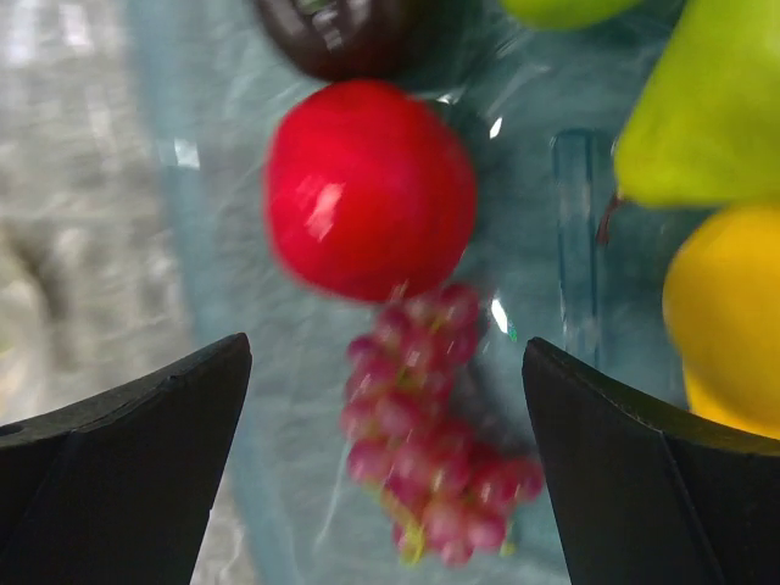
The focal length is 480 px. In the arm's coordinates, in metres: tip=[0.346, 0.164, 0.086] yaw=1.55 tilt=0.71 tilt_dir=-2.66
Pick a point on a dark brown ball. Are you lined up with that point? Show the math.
Dark brown ball: at (343, 29)
Going straight down, the gripper lands at: (436, 305)
Offset right in the picture: about -0.018 m
Offset up in the picture: about 0.095 m
Picture right, in the arm's axes = (cos(yaw), sin(yaw)) = (cos(1.55), sin(1.55)) = (0.021, 1.000)
Picture up, in the arm's axes = (-sin(yaw), cos(yaw)) = (-1.000, 0.021)
Move = offset right * picture right + offset up * picture up = -0.018 * (0.021, 1.000) + 0.095 * (-1.000, 0.021) = (-0.095, -0.016) m
New position = tip + move = (0.346, 0.164) + (-0.095, -0.016) = (0.251, 0.148) m
Distance to move = sqrt((-0.095)^2 + (-0.016)^2) = 0.096 m
Lined up (within 0.02 m)? 0.096 >= 0.02, so no
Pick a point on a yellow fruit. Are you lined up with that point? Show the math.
Yellow fruit: at (731, 306)
Going straight down, the gripper lands at: (436, 305)
Offset right in the picture: about 0.094 m
Offset up in the picture: about 0.019 m
Picture right, in the arm's axes = (cos(yaw), sin(yaw)) = (cos(1.55), sin(1.55)) = (0.021, 1.000)
Picture up, in the arm's axes = (-sin(yaw), cos(yaw)) = (-1.000, 0.021)
Move = offset right * picture right + offset up * picture up = 0.094 * (0.021, 1.000) + 0.019 * (-1.000, 0.021) = (-0.017, 0.094) m
New position = tip + move = (0.346, 0.164) + (-0.017, 0.094) = (0.329, 0.258) m
Distance to move = sqrt((-0.017)^2 + 0.094^2) = 0.096 m
Lined up (within 0.02 m)? 0.096 >= 0.02, so no
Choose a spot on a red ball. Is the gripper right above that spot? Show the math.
Red ball: at (367, 188)
Going straight down, the gripper lands at: (436, 305)
Offset right in the picture: about -0.004 m
Offset up in the picture: about 0.049 m
Picture right, in the arm's axes = (cos(yaw), sin(yaw)) = (cos(1.55), sin(1.55)) = (0.021, 1.000)
Picture up, in the arm's axes = (-sin(yaw), cos(yaw)) = (-1.000, 0.021)
Move = offset right * picture right + offset up * picture up = -0.004 * (0.021, 1.000) + 0.049 * (-1.000, 0.021) = (-0.049, -0.003) m
New position = tip + move = (0.346, 0.164) + (-0.049, -0.003) = (0.297, 0.161) m
Distance to move = sqrt((-0.049)^2 + (-0.003)^2) = 0.049 m
Lined up (within 0.02 m)? 0.049 >= 0.02, so no
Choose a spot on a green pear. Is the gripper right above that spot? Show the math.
Green pear: at (707, 110)
Going straight down, the gripper lands at: (436, 305)
Offset right in the picture: about 0.082 m
Offset up in the picture: about 0.069 m
Picture right, in the arm's axes = (cos(yaw), sin(yaw)) = (cos(1.55), sin(1.55)) = (0.021, 1.000)
Picture up, in the arm's axes = (-sin(yaw), cos(yaw)) = (-1.000, 0.021)
Move = offset right * picture right + offset up * picture up = 0.082 * (0.021, 1.000) + 0.069 * (-1.000, 0.021) = (-0.067, 0.083) m
New position = tip + move = (0.346, 0.164) + (-0.067, 0.083) = (0.279, 0.247) m
Distance to move = sqrt((-0.067)^2 + 0.083^2) = 0.107 m
Lined up (within 0.02 m)? 0.107 >= 0.02, so no
